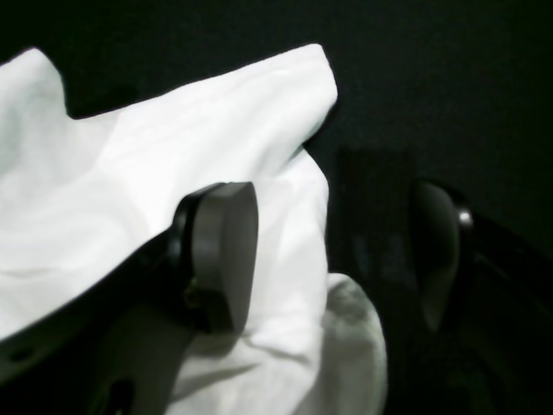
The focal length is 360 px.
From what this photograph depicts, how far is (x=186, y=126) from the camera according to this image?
0.17m

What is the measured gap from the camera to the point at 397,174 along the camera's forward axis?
0.17 m

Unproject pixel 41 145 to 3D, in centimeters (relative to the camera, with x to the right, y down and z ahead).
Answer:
(-8.3, -2.2, 14.0)

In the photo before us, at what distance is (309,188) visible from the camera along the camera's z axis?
0.15m

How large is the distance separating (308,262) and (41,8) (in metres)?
0.19

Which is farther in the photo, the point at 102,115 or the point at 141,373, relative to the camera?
the point at 102,115

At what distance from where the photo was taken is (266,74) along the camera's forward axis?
0.533ft

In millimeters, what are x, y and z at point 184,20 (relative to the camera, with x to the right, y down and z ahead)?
(-46, -96, 190)

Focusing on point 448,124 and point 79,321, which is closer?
point 79,321

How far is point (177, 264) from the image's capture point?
7.9cm

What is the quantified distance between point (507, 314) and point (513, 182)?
0.14 meters

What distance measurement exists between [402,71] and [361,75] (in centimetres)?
2.2

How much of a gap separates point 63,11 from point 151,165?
100 millimetres

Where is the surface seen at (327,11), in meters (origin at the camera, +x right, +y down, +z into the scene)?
(0.028, -0.105, 0.187)

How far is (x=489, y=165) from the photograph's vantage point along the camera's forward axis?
167 mm

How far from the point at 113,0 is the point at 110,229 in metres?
0.12

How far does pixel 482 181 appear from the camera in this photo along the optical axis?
166 mm

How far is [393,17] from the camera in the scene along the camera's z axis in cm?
18.5

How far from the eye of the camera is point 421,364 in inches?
6.00

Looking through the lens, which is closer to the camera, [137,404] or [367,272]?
[137,404]

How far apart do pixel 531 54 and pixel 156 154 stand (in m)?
0.20
